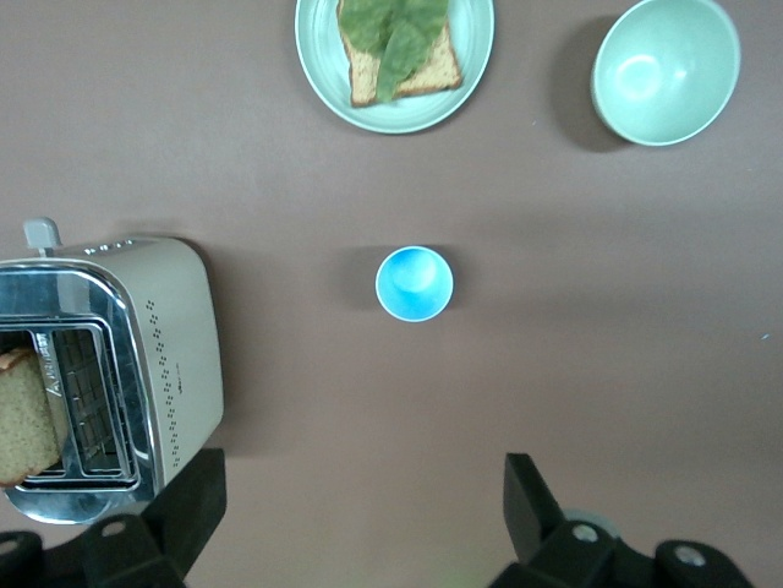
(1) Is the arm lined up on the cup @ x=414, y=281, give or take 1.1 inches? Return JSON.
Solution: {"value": false}
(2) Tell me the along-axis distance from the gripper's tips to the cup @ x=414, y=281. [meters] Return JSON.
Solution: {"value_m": 0.393}
